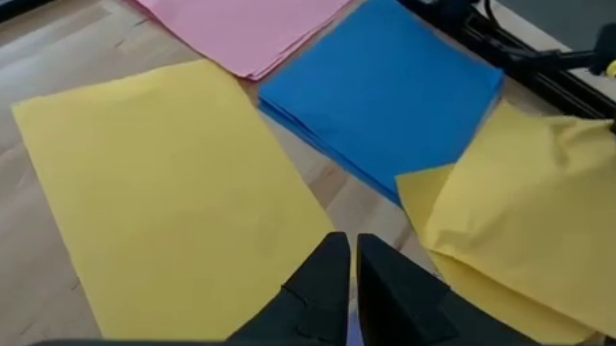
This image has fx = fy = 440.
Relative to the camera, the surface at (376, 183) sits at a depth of 0.496 m.
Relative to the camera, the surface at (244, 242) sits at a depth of 0.416 m.
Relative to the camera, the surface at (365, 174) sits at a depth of 0.499 m.
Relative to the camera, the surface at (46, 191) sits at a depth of 0.392 m.
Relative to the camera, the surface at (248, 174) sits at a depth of 0.459 m.
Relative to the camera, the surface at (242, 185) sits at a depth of 0.449 m.
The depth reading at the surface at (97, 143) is 0.431 m.
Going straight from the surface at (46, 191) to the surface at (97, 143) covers 0.067 m.
